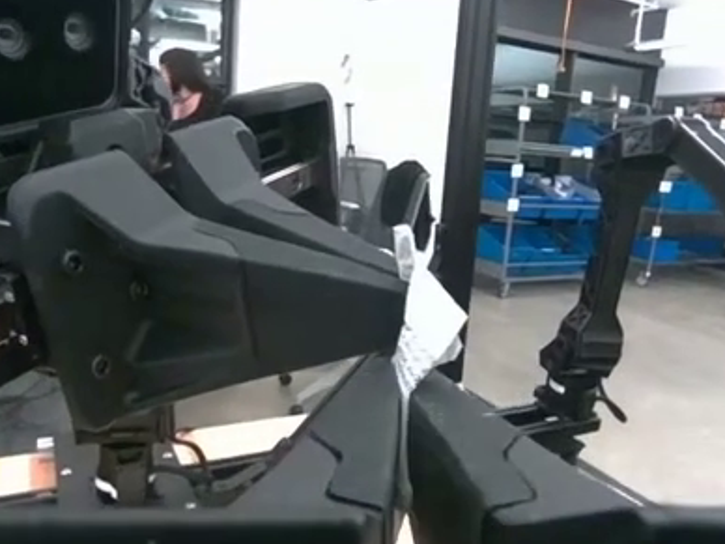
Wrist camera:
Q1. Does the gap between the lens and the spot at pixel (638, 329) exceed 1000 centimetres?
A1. No

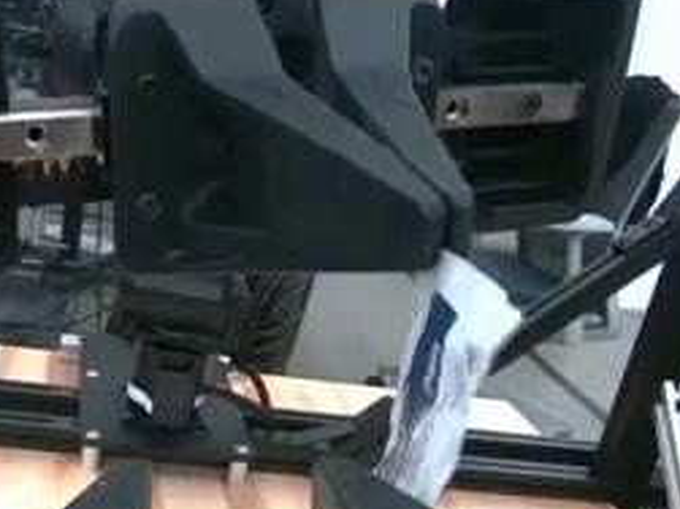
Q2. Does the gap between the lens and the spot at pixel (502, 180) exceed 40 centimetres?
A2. No

